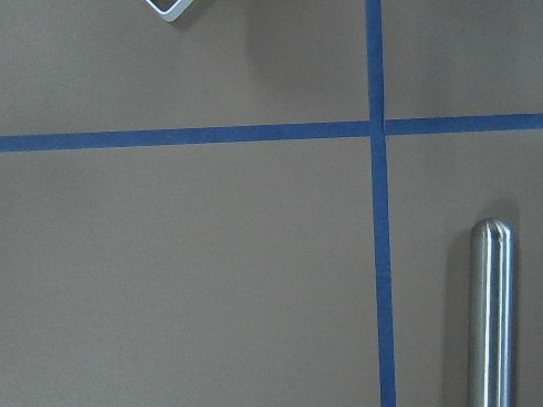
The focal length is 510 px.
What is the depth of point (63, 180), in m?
0.326
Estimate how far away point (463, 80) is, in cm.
32.5
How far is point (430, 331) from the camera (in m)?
0.331
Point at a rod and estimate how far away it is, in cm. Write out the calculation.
Position in the image: (489, 351)
Opposite edges: (470, 345), (516, 346)
Apparent size = √((516 − 470)² + (346 − 345)²) = 46 px
Physical size ≈ 3.0 cm
Distance from the camera = focal length × physical size / apparent size = 510 × 3.0 / 46 = 33.3 cm
